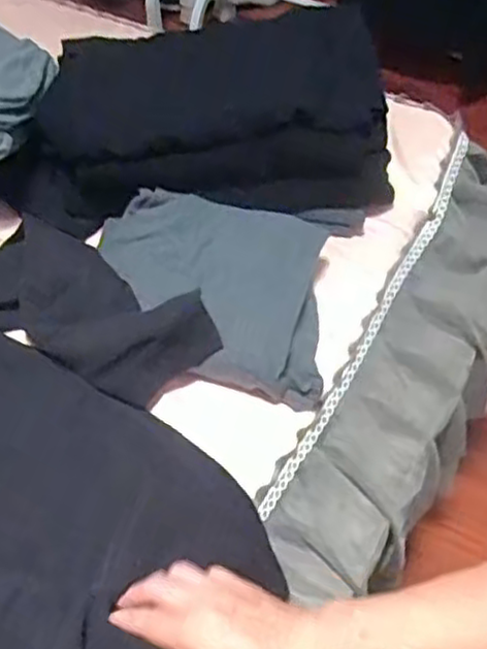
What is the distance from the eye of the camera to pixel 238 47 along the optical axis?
0.78 m

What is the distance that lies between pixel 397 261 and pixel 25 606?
51.9 cm

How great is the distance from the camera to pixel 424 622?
41.9cm

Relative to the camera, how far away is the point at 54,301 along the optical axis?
711 millimetres

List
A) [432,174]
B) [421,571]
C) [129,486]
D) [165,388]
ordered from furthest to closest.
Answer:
1. [421,571]
2. [432,174]
3. [165,388]
4. [129,486]

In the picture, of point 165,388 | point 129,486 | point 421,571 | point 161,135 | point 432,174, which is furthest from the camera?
point 421,571

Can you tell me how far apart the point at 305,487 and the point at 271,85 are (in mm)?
415

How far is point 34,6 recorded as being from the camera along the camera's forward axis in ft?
3.96

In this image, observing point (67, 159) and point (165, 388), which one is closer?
point (165, 388)

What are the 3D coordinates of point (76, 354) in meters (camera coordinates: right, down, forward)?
(-0.159, 0.029, 0.687)

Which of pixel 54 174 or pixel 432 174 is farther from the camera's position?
pixel 432 174

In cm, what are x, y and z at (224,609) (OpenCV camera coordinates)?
(-1.2, 18.0, 46.0)

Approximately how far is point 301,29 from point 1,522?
0.59 metres

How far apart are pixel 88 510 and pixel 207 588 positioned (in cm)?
15.8

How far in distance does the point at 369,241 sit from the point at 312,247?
8.0 centimetres

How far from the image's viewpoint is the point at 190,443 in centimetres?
66.0

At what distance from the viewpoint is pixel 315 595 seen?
2.228 ft

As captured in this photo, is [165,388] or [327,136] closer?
[165,388]

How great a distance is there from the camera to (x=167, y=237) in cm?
74.9

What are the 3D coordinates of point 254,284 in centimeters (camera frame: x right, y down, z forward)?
(1.0, -3.9, 72.4)

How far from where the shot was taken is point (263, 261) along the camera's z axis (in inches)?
29.22

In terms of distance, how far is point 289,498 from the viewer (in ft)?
2.24

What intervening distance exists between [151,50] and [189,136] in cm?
10.8
